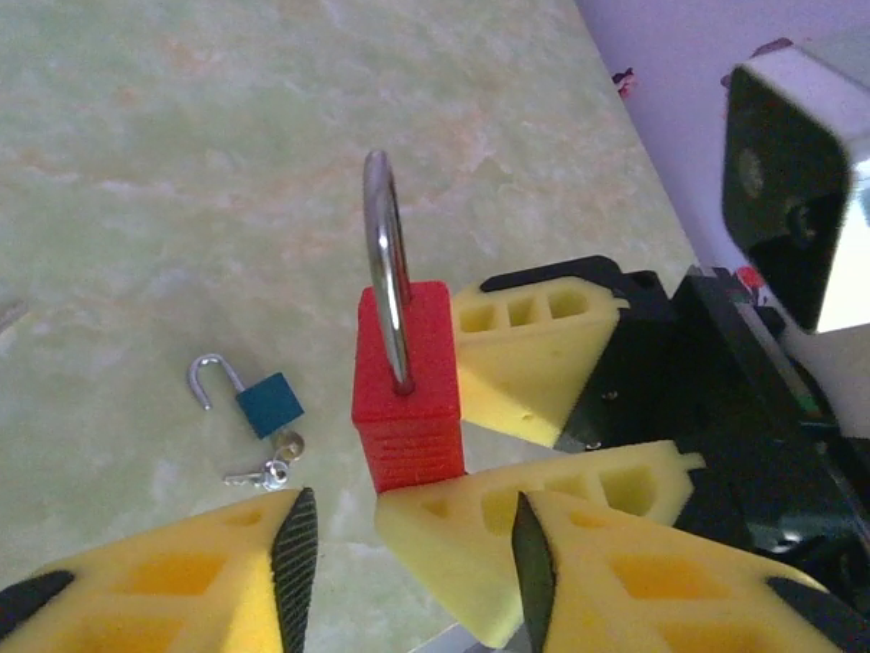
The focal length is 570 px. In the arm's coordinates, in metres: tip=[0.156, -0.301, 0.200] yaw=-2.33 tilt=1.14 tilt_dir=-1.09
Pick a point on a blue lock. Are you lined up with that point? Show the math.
Blue lock: at (266, 402)
Going straight down, the gripper lands at: (154, 565)
Offset right in the image ≈ 0.032 m
Offset up in the image ≈ 0.073 m
Image right, in the arm's axes = (cos(yaw), sin(yaw)) = (cos(-2.33), sin(-2.33)) = (-0.688, -0.725)
Image up, in the arm's axes = (-sin(yaw), cos(yaw)) = (0.725, -0.688)
Move = offset right × image right + offset up × image up = 0.032 × (-0.688, -0.725) + 0.073 × (0.725, -0.688) = (0.031, -0.073) m
New position = tip + move = (0.156, -0.301) + (0.031, -0.073) = (0.187, -0.374) m
Distance to move = √(0.031² + (-0.073)²) = 0.079 m
Lined up (within 0.02 m)? 0.079 ≥ 0.02, so no
